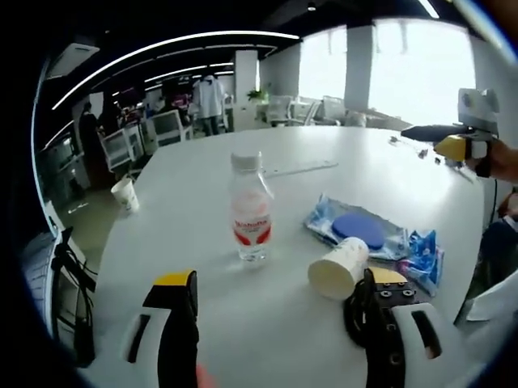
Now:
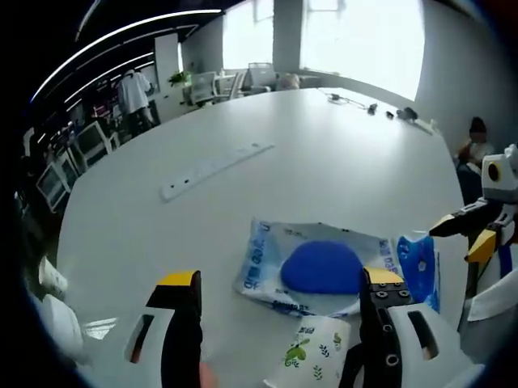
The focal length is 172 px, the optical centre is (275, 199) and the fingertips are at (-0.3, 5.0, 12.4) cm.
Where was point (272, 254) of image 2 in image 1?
[329, 215]
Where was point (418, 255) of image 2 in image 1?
[423, 246]
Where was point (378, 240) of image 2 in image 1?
[396, 227]
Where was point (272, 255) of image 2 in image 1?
[329, 216]
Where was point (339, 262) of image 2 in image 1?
[368, 232]
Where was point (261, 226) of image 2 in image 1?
[325, 199]
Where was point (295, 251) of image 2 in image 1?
[342, 216]
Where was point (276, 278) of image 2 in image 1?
[329, 226]
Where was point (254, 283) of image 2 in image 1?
[315, 223]
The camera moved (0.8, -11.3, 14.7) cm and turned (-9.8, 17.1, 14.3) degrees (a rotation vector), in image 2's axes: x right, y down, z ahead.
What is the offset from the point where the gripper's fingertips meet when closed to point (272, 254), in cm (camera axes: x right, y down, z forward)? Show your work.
In image 1: (329, 215)
Lens distortion: small
Without the rotation = (329, 215) rotated by (9.8, -17.1, -14.3) degrees = (275, 179)
Shift in y = 179 - 254 = -75 px
Pixels from centre = 179 - 199 = -20 px
Depth = (focal length * move down - pixels from centre * move ahead) / shift = (172 * (-11.3) - (-20) * 14.7) / (-75) = (-1943.6 - (-294)) / (-75) = -1649.6 / (-75) = 22.0 cm
Right of the camera: about -0.4 cm
Down from the camera: about 7.3 cm
From the fingertips = (right, down, depth) - fingertips = (-0.4, 7.3, 22.0) - (-0.3, 5.0, 12.4) = (-0.1, 2.3, 9.6) cm
If I closed now, would that point be between the fingertips? no
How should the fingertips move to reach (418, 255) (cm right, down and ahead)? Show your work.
In image 1: (423, 246)
Lens distortion: too large to triangulate
Estimated depth: about 19.1 cm
Right of the camera: about 22.6 cm
Down from the camera: about 9.0 cm
From the fingertips = (right, down, depth) - fingertips = (22.6, 9.0, 19.1) - (-0.3, 5.0, 12.4) = (22.9, 4.0, 6.7) cm
If I closed now, would that point be between the fingertips? no
